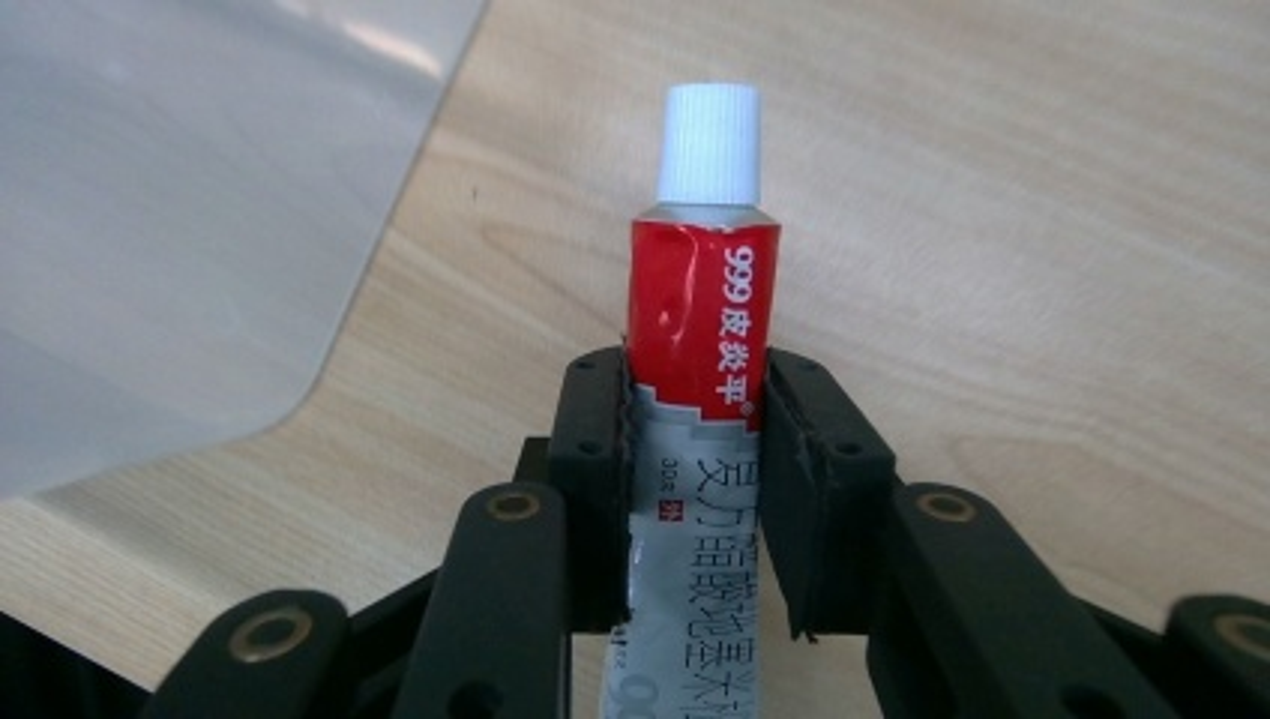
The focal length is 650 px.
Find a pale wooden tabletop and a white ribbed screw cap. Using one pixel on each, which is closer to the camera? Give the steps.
Pale wooden tabletop: pixel (1022, 226), depth ≈ 13.3 cm
White ribbed screw cap: pixel (711, 142), depth ≈ 9.2 cm
Compare the depths: 9.2 < 13.3
Answer: white ribbed screw cap
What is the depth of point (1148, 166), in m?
0.130
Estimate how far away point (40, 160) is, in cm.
15.5
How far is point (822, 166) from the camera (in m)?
0.137
